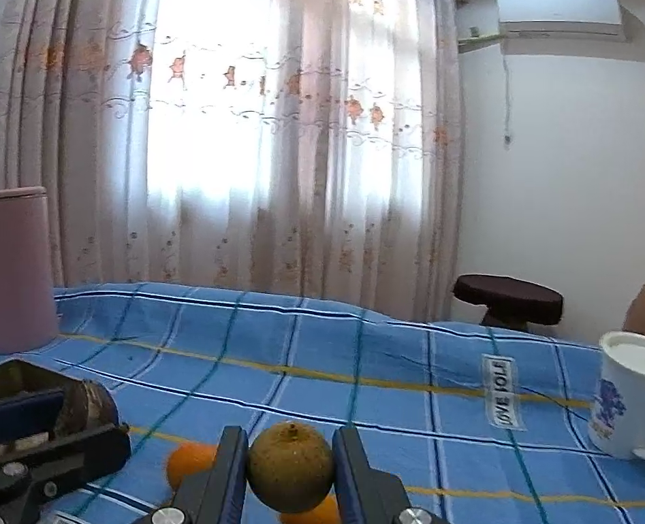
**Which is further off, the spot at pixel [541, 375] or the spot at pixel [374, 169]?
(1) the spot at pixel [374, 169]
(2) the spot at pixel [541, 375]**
1

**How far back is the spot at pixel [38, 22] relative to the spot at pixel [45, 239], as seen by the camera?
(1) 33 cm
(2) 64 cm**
1

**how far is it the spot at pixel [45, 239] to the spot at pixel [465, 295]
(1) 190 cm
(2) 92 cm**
1

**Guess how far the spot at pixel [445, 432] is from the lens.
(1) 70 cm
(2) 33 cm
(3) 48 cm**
2

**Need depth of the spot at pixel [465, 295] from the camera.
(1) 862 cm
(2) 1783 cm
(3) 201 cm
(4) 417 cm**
3

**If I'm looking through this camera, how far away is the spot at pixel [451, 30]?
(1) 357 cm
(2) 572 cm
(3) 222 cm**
3

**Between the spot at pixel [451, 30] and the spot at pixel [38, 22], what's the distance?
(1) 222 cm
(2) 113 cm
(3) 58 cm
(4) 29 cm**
1

